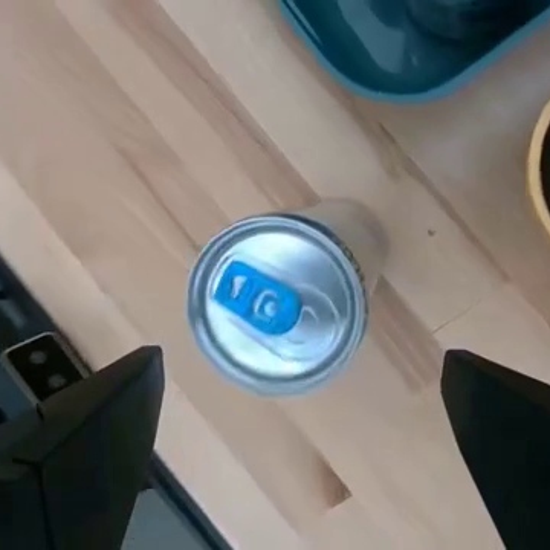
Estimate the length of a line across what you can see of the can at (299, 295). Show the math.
Actual size: about 5.0 cm
Edge pixels: (196, 265), (367, 316)
Size in the image = sqrt((367 - 196)^2 + (316 - 265)^2) = 178 px
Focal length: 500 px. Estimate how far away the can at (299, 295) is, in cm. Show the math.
Distance from the camera = focal length * actual size / size in the image = 500 * 5.0 / 178 = 14.0 cm
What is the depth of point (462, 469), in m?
0.268
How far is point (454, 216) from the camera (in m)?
0.245
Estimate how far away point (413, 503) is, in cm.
28.0
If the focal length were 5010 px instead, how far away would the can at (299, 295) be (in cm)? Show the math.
Distance from the camera = focal length * actual size / size in the image = 5010 * 5.0 / 178 = 140.7 cm
